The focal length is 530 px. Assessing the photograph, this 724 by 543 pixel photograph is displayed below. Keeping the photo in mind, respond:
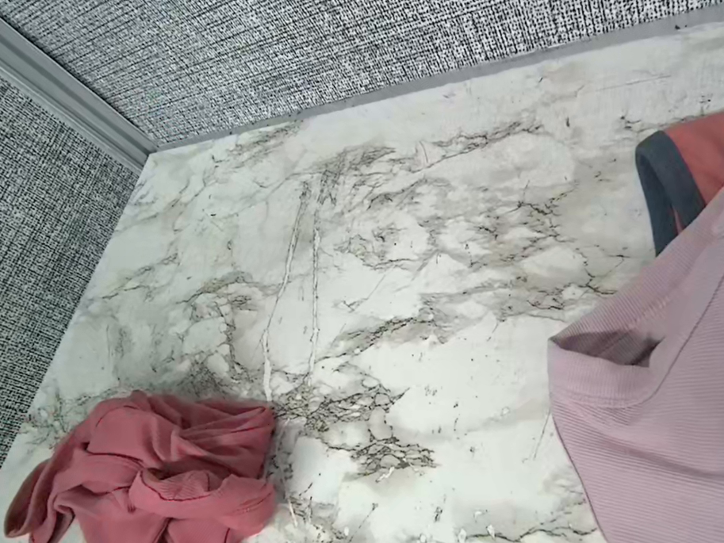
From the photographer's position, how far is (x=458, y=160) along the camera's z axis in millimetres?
445

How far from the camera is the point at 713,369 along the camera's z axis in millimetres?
198

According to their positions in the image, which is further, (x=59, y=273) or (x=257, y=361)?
(x=59, y=273)

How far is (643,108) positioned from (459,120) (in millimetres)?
156

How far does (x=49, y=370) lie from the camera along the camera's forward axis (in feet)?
2.24

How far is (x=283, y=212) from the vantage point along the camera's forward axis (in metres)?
0.56

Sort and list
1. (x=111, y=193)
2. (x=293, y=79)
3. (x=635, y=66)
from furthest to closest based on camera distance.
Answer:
(x=111, y=193), (x=293, y=79), (x=635, y=66)

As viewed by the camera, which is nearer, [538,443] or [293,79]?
[538,443]

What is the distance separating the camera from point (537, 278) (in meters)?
0.35

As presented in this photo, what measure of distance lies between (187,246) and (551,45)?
42.6 centimetres

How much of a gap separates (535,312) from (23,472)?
574mm

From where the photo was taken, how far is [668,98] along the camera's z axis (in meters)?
0.35

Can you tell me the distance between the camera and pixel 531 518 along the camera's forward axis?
0.28m

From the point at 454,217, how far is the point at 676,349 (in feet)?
0.74

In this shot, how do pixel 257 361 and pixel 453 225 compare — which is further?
pixel 257 361

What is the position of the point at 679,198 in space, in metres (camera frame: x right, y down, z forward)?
(0.195, -0.042, 0.303)

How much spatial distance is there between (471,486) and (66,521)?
0.41 m

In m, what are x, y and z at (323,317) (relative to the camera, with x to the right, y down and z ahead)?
(-0.029, 0.037, 0.455)

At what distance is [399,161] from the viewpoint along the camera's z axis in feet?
1.61

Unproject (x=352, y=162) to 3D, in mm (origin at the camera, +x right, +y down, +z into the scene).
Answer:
(-4, -96, 529)

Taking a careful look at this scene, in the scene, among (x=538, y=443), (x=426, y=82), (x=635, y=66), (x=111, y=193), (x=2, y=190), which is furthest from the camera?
(x=111, y=193)

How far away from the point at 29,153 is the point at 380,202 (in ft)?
1.71

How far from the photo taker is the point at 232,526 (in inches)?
14.54
